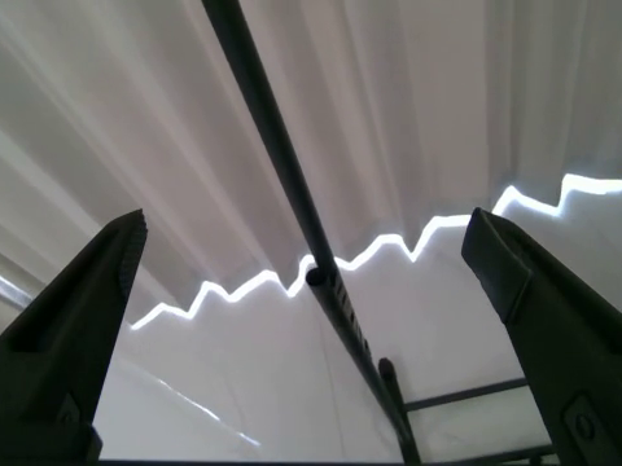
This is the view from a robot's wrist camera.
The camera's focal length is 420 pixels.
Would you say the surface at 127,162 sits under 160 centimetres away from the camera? yes
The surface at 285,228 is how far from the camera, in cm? The depth is 130.5 centimetres.
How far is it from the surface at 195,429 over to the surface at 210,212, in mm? Approximately 615 millimetres.
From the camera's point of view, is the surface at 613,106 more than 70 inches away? no
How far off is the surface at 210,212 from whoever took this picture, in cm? About 121.8 centimetres.
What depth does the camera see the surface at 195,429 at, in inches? The depth is 45.8 inches.
